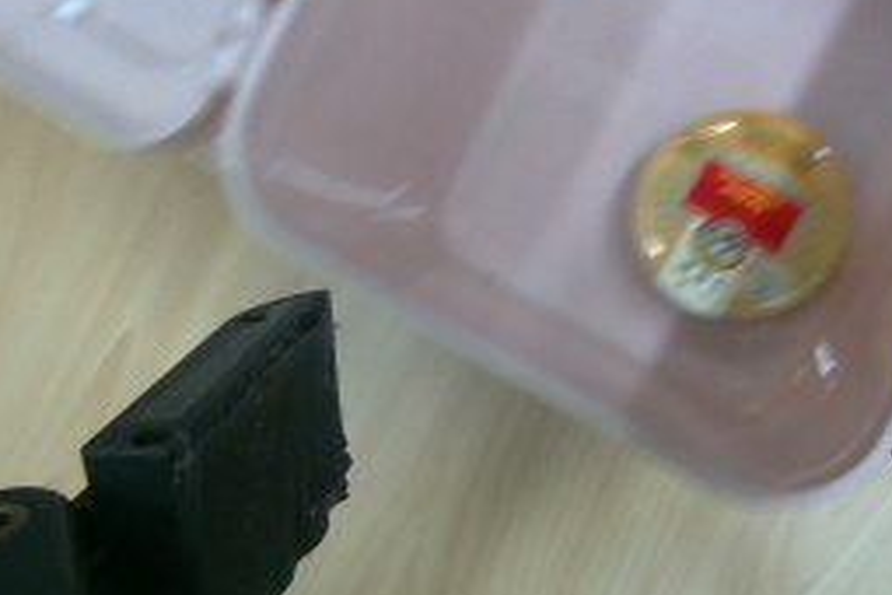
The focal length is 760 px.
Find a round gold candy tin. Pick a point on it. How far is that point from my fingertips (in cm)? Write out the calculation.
Where the fingertips would meet: at (624, 366), depth ≈ 11.4 cm
Round gold candy tin: at (743, 183), depth ≈ 26.7 cm
Ahead = object depth - fingertip depth = 26.7 - 11.4 = 15.3 cm
Right of the fingertips ≈ 5.5 cm
Down from the fingertips ≈ -5.4 cm
Total distance = √(ahead² + right² + down²) = √(15.3² + 5.5² + (-5.4)²) = 17.1 cm
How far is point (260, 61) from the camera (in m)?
0.160
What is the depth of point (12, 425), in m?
0.327
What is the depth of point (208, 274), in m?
0.311
